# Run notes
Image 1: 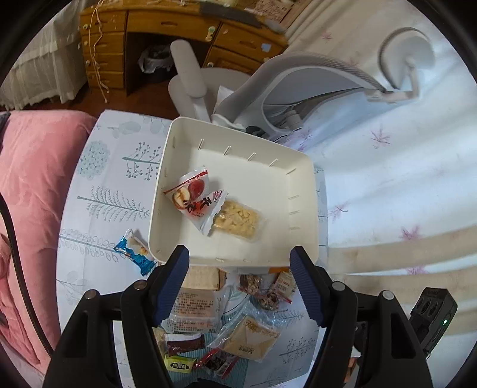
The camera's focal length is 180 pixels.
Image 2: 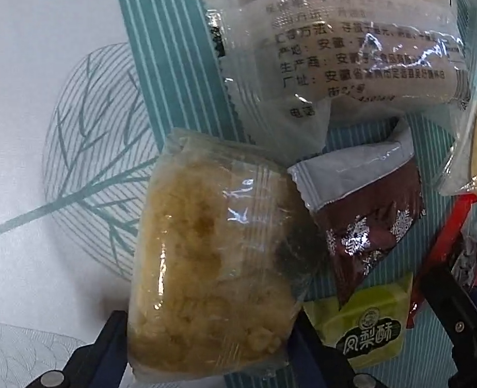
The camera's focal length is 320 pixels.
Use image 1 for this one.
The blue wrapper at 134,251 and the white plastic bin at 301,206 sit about 37.0 cm from each other.
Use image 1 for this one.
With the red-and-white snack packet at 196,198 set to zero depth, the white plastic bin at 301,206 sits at 10.7 cm.
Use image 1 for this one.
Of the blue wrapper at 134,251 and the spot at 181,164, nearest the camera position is the blue wrapper at 134,251.
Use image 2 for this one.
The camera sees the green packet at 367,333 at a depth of 12.7 cm.
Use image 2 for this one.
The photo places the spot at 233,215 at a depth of 9.1 cm.
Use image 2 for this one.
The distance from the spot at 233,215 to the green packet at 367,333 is 9.1 cm.
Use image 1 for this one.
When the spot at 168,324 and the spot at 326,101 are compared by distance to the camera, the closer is the spot at 168,324.
